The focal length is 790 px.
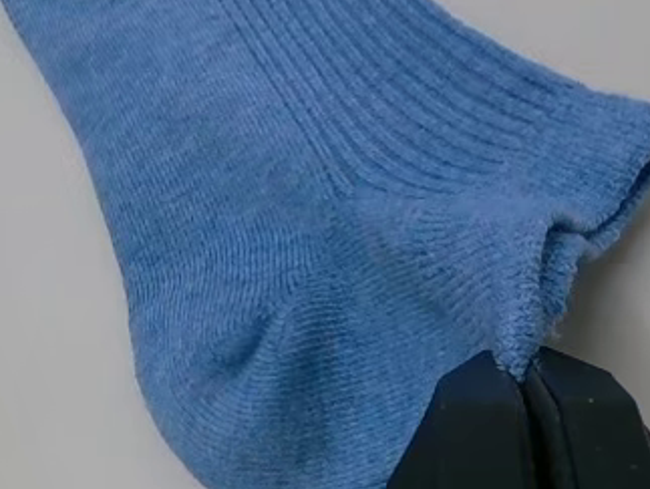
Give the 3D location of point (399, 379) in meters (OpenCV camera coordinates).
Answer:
(0.011, 0.020, 0.115)

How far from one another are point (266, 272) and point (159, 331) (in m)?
0.021

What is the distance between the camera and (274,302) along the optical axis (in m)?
0.128

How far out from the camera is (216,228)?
14.4 centimetres

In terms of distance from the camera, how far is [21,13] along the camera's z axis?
19.7 cm

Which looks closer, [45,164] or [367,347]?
[367,347]

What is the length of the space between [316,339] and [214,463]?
0.024 meters

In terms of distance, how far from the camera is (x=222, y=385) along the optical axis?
4.97 inches

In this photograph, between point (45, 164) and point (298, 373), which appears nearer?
point (298, 373)

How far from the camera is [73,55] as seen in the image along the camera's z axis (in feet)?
0.600

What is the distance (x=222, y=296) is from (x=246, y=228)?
1.4 centimetres

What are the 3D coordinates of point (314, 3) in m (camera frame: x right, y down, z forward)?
(-0.002, -0.049, 0.164)

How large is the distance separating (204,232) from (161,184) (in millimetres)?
16

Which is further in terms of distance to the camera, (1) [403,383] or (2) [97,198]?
(2) [97,198]

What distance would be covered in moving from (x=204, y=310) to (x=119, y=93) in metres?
0.060

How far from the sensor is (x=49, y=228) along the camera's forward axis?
6.57 inches

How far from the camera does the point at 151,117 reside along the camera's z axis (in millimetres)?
164

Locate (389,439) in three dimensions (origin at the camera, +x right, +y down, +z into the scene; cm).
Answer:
(0.9, 2.8, 11.3)

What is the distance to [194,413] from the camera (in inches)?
4.95

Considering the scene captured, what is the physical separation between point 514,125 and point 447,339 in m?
0.041

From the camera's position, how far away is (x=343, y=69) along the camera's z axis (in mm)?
152
